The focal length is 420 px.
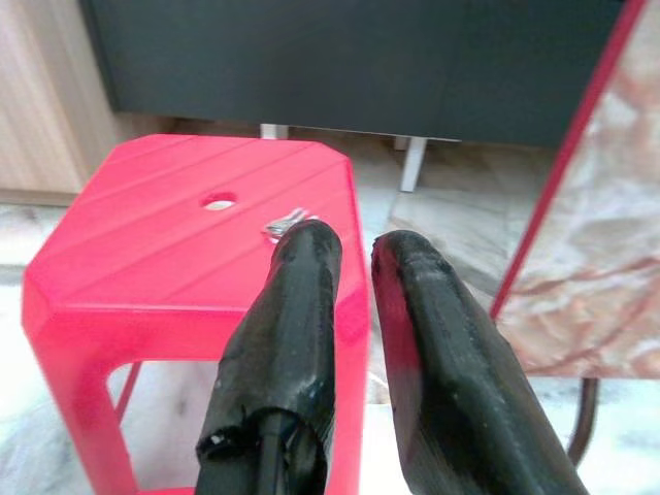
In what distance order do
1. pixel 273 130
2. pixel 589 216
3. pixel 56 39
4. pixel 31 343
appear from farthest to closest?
pixel 273 130, pixel 56 39, pixel 589 216, pixel 31 343

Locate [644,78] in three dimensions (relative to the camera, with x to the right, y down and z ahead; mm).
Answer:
(213, -110, 277)

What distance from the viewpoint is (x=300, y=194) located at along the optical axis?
399 millimetres

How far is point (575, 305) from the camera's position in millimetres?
423

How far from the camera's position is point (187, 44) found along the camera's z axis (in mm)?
896

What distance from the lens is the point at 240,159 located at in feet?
1.453

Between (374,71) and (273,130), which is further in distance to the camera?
(273,130)

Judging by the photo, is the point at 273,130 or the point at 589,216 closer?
the point at 589,216

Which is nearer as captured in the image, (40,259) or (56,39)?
(40,259)

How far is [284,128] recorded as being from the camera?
1160 mm

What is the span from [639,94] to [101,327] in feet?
1.340

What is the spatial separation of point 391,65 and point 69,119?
688 millimetres

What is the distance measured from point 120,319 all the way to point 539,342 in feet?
1.391

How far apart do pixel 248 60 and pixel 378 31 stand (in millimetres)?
289

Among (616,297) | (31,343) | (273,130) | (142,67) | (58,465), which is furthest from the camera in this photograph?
(273,130)

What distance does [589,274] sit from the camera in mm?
395

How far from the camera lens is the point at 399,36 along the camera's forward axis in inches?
34.10

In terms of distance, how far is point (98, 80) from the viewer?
945 millimetres

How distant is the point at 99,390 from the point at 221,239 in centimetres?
16.1

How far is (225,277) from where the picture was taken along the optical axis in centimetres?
31.1

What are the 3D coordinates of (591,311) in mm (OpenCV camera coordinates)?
(276, 72, 429)

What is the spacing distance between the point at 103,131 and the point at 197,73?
271 mm

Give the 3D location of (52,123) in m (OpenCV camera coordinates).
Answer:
(-0.564, -0.246, 0.855)
